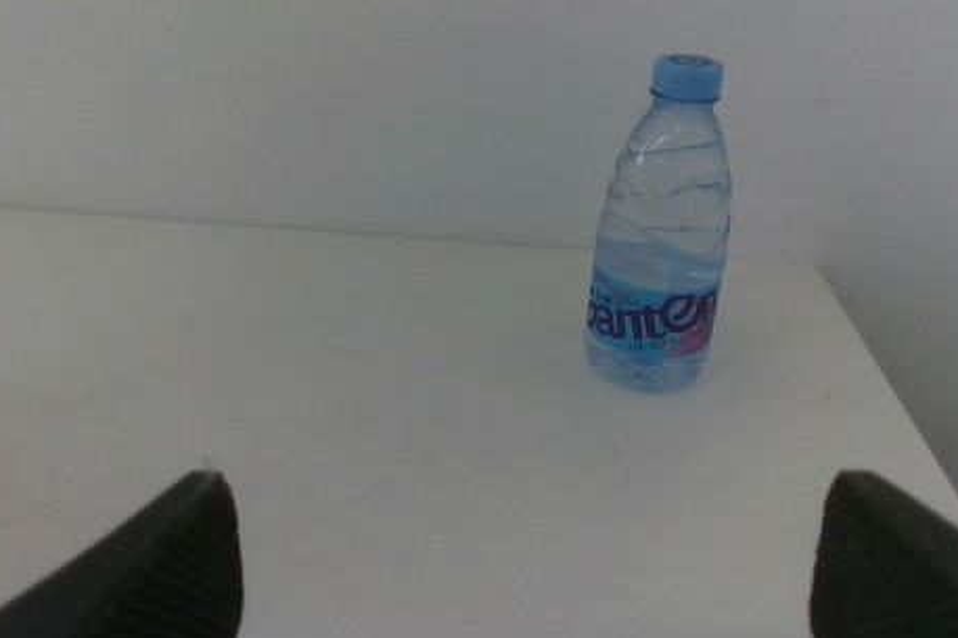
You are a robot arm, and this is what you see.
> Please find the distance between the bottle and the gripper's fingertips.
0.343 m.
